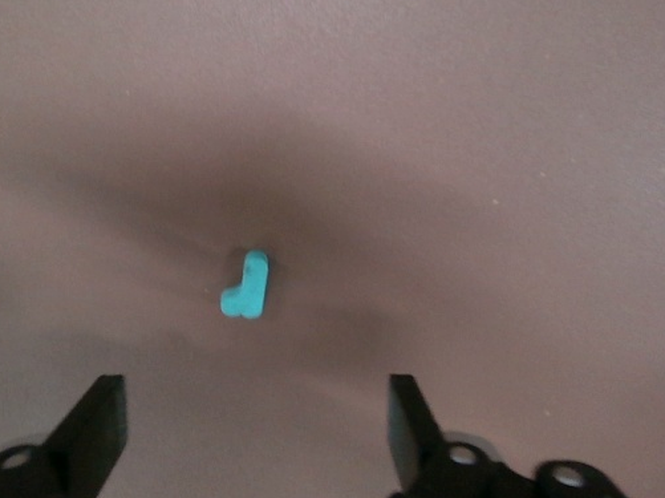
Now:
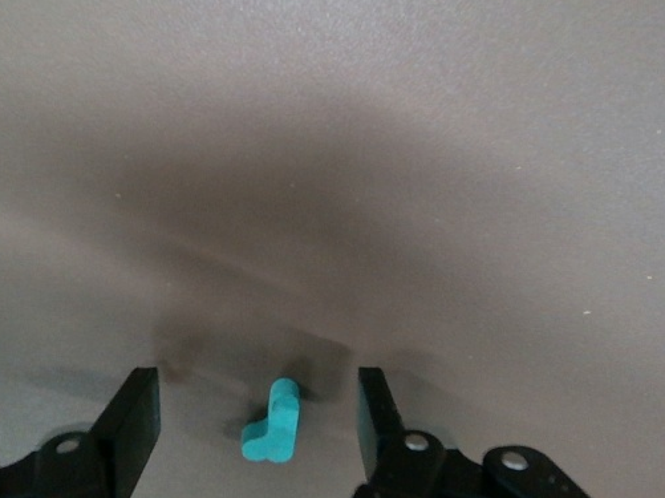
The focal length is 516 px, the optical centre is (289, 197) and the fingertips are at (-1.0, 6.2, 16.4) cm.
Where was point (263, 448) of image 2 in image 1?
[238, 304]
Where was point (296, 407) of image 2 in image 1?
[266, 271]
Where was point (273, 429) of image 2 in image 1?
[247, 289]
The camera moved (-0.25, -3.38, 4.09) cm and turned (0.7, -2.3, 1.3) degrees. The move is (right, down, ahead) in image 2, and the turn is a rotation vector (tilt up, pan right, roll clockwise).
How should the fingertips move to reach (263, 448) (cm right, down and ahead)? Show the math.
Match in image 1: (238, 304)
Lens distortion: small
Corrected for the turn = (238, 304) rotated by (-0.7, 2.3, -1.3) degrees = (261, 311)
Shift in y = 311 - 448 = -137 px
Pixels from centre = 311 - 197 = 114 px
Depth = (focal length · move down - pixels from centre · move ahead) / shift = (516 · (-3.38) - 114 · 4.09) / (-137) = (-1744.08 - 466.26) / (-137) = -2210.34 / (-137) = 16.1 cm
Right of the camera = (x - centre x) · depth / focal length = (263 - 289) · 16.1 / 516 = -0.8 cm
Down from the camera = (y - centre y) · depth / focal length = (448 - 197) · 16.1 / 516 = 7.8 cm
Offset = (right, down, depth) - fingertips = (-0.8, 7.8, 16.1) - (-1.0, 6.2, 16.4) = (0.2, 1.6, -0.3) cm
Is that point where the fingertips would close? maybe
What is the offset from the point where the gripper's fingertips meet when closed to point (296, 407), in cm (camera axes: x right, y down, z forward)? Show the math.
Match in image 1: (266, 271)
Lens distortion: small
Corrected for the turn = (266, 271) rotated by (-0.7, 2.3, -1.3) degrees = (288, 278)
Shift in y = 278 - 407 = -129 px
Pixels from centre = 278 - 197 = 81 px
Depth = (focal length · move down - pixels from centre · move ahead) / shift = (516 · (-3.38) - 81 · 4.09) / (-129) = (-1744.08 - 331.29) / (-129) = -2075.37 / (-129) = 16.1 cm
Right of the camera = (x - centre x) · depth / focal length = (296 - 289) · 16.1 / 516 = 0.2 cm
Down from the camera = (y - centre y) · depth / focal length = (407 - 197) · 16.1 / 516 = 6.6 cm
Offset = (right, down, depth) - fingertips = (0.2, 6.6, 16.1) - (-1.0, 6.2, 16.4) = (1.2, 0.4, -0.3) cm
Is that point where the fingertips would close? yes
